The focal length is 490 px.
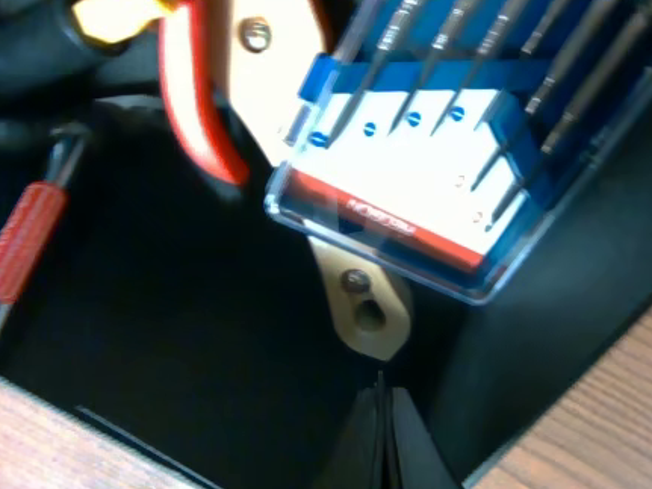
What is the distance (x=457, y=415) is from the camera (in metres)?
0.114

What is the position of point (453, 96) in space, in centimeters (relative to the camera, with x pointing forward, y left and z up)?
(11.7, -3.1, 3.6)

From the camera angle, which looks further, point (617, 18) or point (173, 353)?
point (173, 353)

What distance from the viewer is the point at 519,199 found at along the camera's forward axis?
0.428 feet

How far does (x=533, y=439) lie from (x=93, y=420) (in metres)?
0.152

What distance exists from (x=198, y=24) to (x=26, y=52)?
0.048 meters

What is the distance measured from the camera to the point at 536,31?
0.110 m

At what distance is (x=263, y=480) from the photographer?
11.6cm

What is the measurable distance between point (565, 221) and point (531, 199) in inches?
0.52

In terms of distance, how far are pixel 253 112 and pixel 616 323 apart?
0.343 ft

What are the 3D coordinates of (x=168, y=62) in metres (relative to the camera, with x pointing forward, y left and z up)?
(0.126, 0.038, 0.045)

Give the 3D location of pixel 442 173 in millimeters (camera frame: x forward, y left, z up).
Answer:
(128, -31, 19)

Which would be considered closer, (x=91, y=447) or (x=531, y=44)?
(x=531, y=44)

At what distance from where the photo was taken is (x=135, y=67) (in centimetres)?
15.1

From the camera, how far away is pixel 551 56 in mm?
112

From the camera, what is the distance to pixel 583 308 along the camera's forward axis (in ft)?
0.285

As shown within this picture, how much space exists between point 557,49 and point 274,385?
0.113m

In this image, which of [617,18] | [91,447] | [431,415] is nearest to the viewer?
[617,18]

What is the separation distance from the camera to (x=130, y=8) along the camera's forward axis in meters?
0.116

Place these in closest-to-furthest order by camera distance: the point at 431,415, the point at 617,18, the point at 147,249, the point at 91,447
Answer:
the point at 617,18 < the point at 431,415 < the point at 147,249 < the point at 91,447

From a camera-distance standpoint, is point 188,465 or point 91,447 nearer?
point 188,465

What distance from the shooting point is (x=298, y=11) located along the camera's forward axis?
0.125 metres
